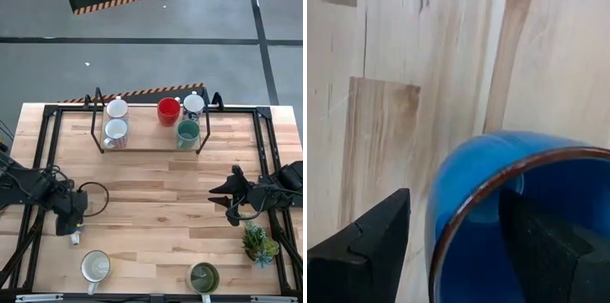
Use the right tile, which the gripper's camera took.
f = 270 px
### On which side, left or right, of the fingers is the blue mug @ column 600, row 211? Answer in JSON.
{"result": "right"}

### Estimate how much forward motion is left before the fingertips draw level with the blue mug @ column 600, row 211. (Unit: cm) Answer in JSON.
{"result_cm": 0.6}

